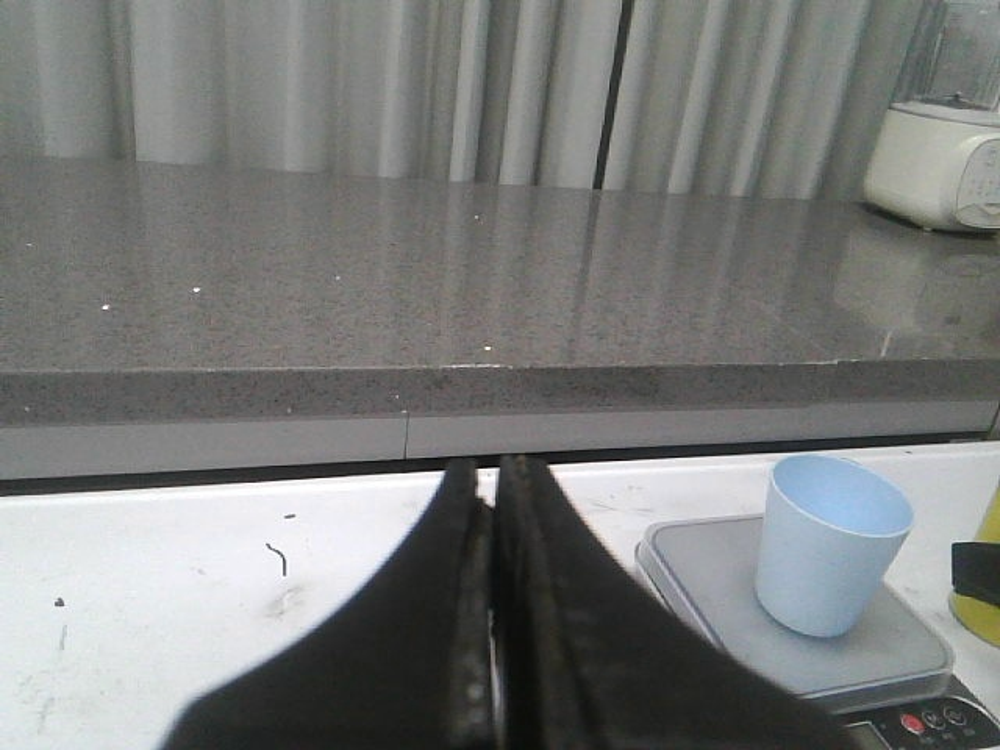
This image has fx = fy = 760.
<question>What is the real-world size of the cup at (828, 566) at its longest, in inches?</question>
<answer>approximately 4.1 in</answer>
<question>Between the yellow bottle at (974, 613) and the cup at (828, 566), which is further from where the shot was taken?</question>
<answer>the yellow bottle</answer>
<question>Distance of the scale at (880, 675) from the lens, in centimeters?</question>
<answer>approximately 41.8 cm</answer>
